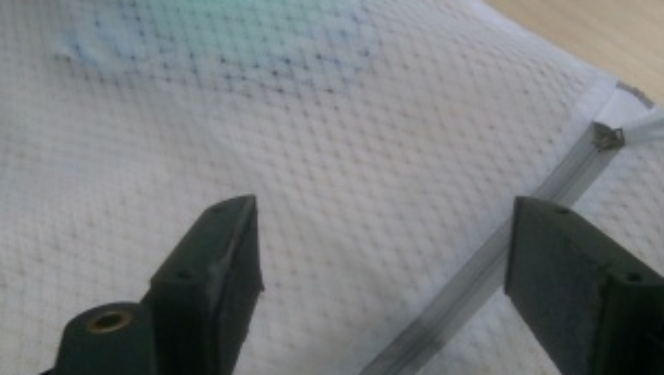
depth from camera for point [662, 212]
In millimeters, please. Approximately 181 millimeters.
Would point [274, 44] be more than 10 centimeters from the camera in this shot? Yes
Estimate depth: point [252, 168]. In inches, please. Its depth is about 7.5 inches.
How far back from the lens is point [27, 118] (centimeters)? About 20.5 centimeters from the camera.
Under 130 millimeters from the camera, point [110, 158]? No
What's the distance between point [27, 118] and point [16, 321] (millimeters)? I get 90 millimeters.
